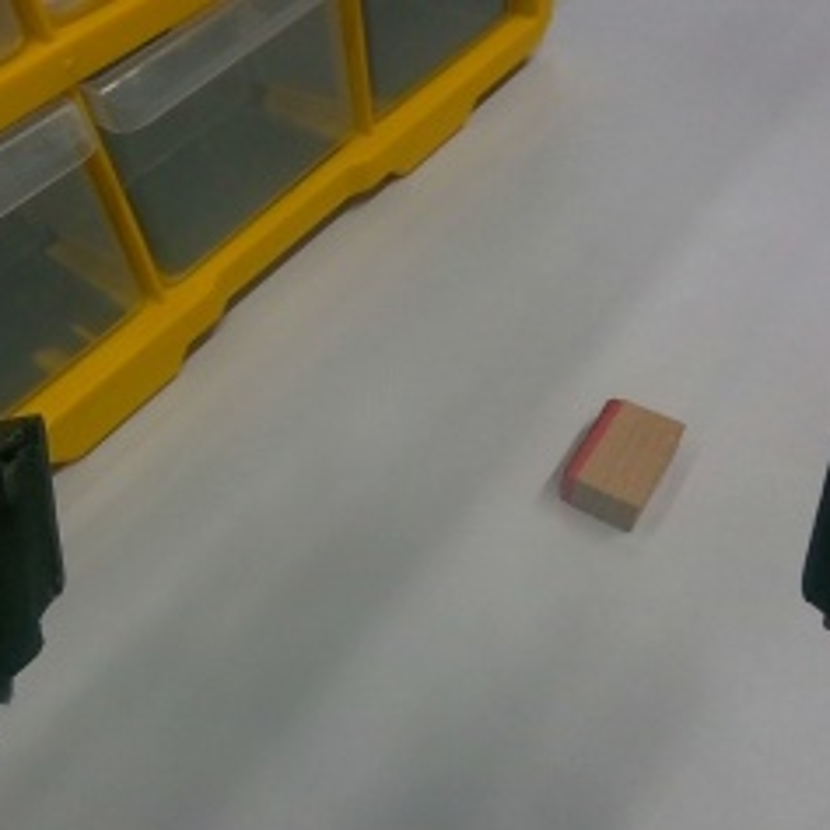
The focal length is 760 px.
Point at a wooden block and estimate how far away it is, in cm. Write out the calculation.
Location: (621, 460)
Opposite edges: (592, 512), (644, 408)
Size in the image = √((644 − 592)² + (512 − 408)²) = 116 px
Real size ≈ 3.7 cm
Distance from the camera = focal length × real size ÷ size in the image = 760 × 3.7 ÷ 116 = 24.2 cm
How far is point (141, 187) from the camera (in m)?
0.246
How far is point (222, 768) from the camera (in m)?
0.201
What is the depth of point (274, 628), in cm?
22.3
